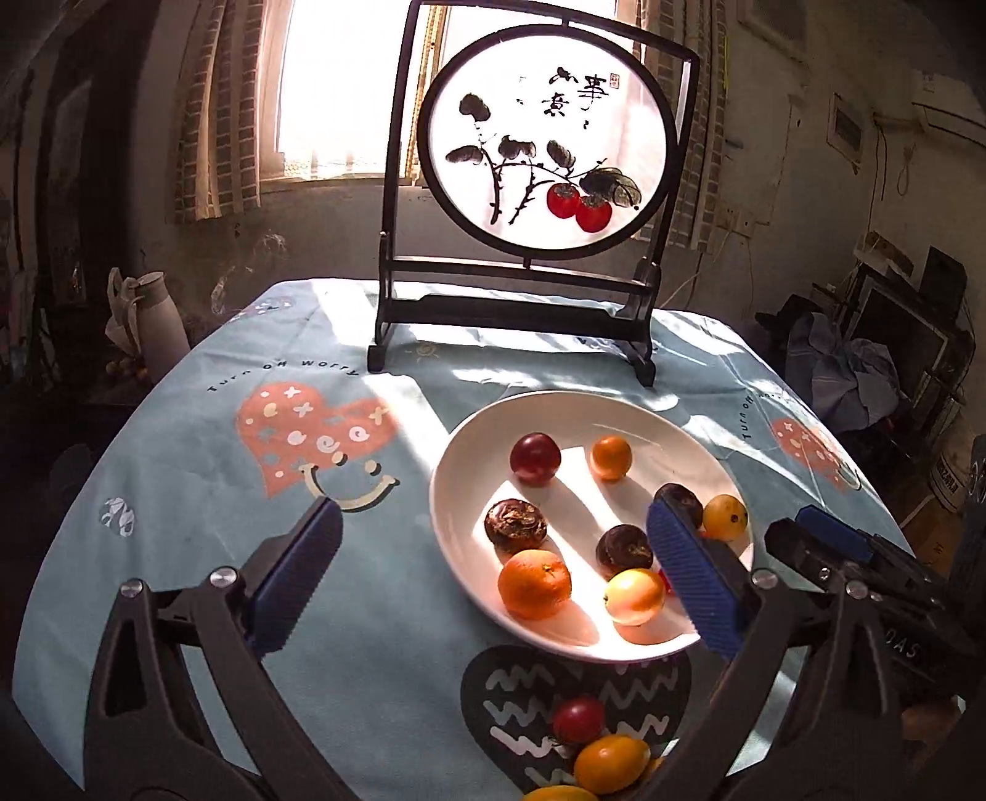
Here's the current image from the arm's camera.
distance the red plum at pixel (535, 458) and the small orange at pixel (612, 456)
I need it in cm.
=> Straight line: 6.8 cm.
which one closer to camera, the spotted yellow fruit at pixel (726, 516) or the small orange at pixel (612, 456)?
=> The nearer one is the spotted yellow fruit.
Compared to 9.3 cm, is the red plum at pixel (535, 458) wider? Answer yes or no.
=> no
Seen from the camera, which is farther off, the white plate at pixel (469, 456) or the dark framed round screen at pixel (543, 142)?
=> The dark framed round screen, I'd say.
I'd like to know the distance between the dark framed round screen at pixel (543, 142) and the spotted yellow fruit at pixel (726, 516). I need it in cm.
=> That's roughly 41.8 cm.
